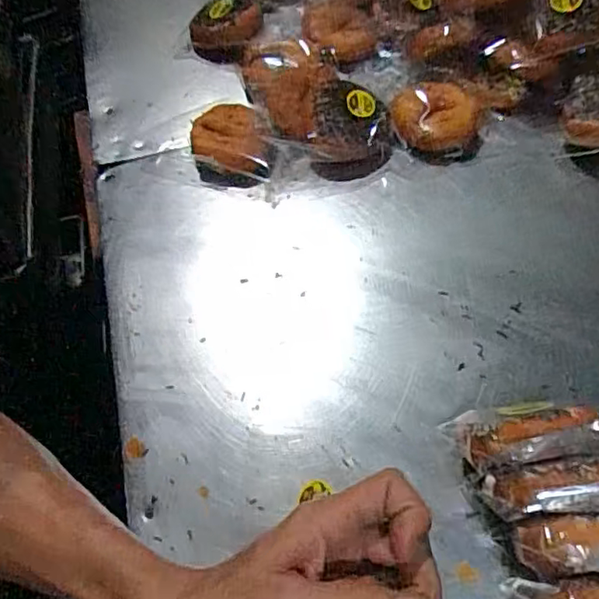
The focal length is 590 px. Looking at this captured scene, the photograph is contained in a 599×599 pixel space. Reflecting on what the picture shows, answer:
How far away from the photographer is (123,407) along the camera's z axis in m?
0.549

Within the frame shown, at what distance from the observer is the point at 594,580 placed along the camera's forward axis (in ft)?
1.227

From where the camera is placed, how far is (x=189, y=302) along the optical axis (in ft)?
1.942

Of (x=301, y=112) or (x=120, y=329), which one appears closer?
(x=120, y=329)

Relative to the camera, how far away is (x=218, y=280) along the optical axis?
602mm

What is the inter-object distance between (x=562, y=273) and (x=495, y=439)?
228mm

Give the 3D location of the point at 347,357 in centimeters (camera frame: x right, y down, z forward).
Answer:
(4.5, 5.4, 55.5)

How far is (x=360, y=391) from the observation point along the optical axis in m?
0.532

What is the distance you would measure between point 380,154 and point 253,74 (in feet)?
0.676

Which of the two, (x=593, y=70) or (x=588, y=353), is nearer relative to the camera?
(x=588, y=353)

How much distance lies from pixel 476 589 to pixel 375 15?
2.131 ft

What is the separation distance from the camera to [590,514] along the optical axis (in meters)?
0.393

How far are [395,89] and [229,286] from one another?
13.07 inches

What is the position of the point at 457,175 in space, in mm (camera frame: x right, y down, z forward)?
(174, -137, 661)

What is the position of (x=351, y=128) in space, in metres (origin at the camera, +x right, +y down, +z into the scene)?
(0.057, -0.189, 0.655)

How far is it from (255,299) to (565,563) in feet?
1.123

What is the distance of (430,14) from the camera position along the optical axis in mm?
738

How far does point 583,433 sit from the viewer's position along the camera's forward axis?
0.423 meters

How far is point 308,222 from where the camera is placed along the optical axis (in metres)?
0.630

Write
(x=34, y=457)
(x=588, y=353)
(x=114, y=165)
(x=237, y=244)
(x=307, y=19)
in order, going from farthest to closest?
(x=307, y=19) > (x=114, y=165) > (x=237, y=244) > (x=588, y=353) > (x=34, y=457)

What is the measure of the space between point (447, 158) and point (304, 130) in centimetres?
16.3

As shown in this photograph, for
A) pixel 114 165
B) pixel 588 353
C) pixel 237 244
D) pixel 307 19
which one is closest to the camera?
pixel 588 353
